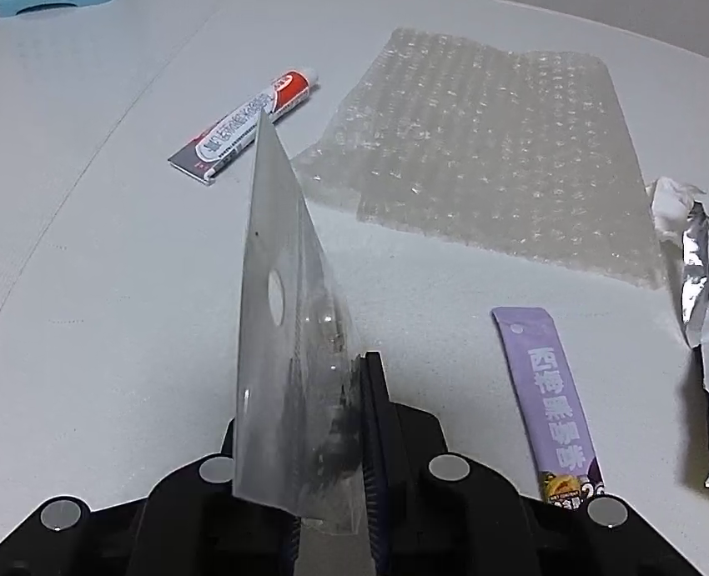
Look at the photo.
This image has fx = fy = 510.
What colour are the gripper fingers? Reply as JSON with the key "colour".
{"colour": "black"}
Which of these two is further from the camera: the purple sachet seen at 552,410, the surface at 488,187?
surface at 488,187
The surface at 326,171 nearer to the lens than the surface at 409,271?
no
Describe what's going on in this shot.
A black gripper is holding a clear plastic package with a round hole in it over a white surface. Several other items lie around it, some of them flat packaging. Parts of a few things are cut off at the photo's edges.
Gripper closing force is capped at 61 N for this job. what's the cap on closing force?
The closing force is capped at 61 N.
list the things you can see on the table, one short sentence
There's a tube, a sheet of bubble wrap, a slim sachet, and some crumpled white and shiny silver material at the right edge.
